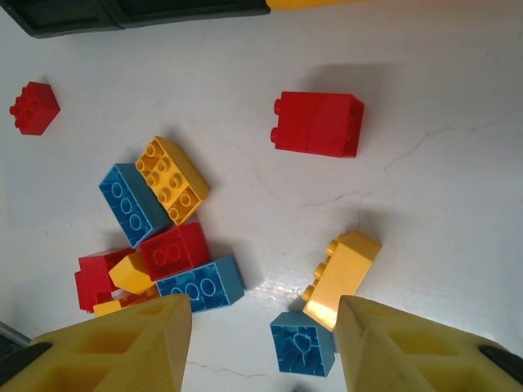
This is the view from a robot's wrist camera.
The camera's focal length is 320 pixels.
Between the blue lego @ (140, 216) and the image centre, which has the larger pixel x-coordinate, the centre or the object? the centre
Would an on-camera flash light the red lego @ (319, 122) less strongly than the blue lego @ (140, 216)? no
Tap the blue lego @ (140, 216) on its side farthest from the red lego @ (319, 122). Does it scoot left or right as the camera sees it? right
Which direction should the blue lego @ (140, 216) be pushed, toward the camera or away from the camera, so it ends up the same distance from the lens as the red lego @ (319, 122)? toward the camera
